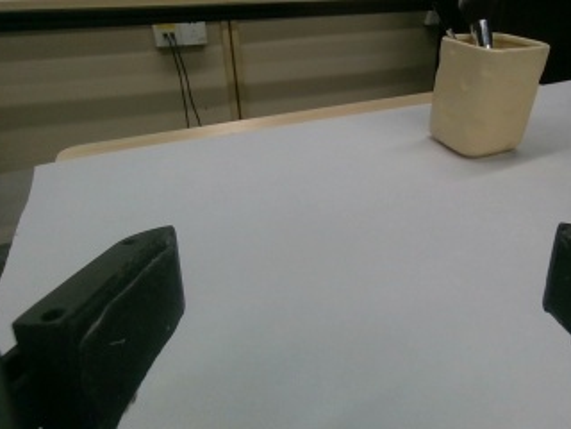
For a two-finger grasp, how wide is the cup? about 9.8 cm
